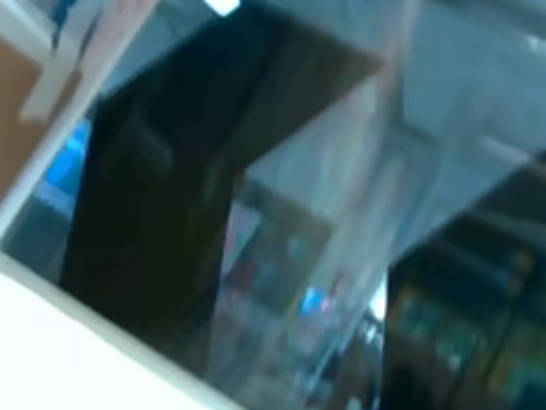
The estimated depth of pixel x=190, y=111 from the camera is 0.938 m.
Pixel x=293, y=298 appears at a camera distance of 0.858 m.
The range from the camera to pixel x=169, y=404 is 0.828 m.
